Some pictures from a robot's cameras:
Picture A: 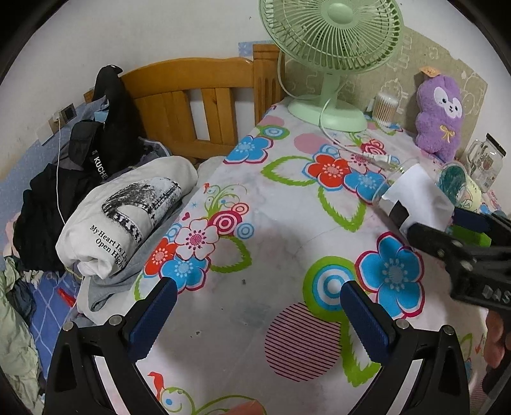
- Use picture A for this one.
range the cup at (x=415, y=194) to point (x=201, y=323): 20.8 centimeters
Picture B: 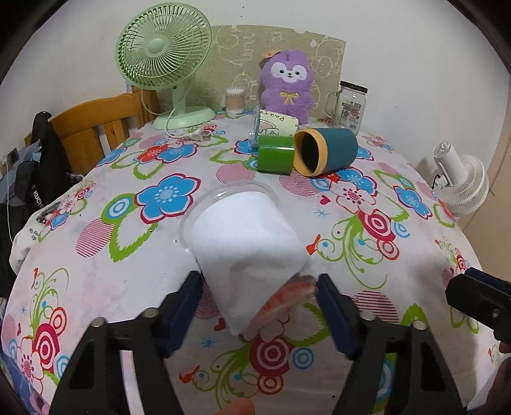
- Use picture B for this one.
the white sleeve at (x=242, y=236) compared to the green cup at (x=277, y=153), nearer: the white sleeve
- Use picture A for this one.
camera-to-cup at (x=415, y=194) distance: 13.2 centimeters
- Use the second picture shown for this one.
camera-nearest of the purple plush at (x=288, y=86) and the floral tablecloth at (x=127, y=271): the floral tablecloth
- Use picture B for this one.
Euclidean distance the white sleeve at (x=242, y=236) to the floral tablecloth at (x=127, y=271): 12.5 centimeters
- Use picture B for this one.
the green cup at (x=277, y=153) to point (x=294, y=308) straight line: 18.2 centimeters
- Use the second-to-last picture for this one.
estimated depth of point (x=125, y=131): 51.2 centimeters
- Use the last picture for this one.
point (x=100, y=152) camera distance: 56.8 centimeters
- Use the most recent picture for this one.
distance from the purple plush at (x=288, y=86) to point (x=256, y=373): 52.5 centimeters
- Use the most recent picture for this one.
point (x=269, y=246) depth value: 9.5 centimeters
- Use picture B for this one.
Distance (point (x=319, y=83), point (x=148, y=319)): 63.8 centimeters
